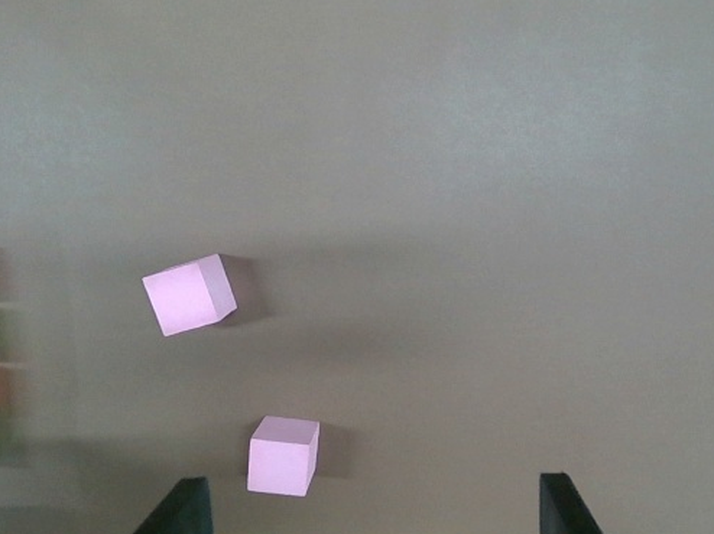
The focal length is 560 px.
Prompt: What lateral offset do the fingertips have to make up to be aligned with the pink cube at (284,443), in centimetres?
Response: left by 12.0 centimetres

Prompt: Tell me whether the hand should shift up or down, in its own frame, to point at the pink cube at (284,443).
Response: down

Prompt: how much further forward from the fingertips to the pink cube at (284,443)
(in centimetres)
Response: 40.1 centimetres

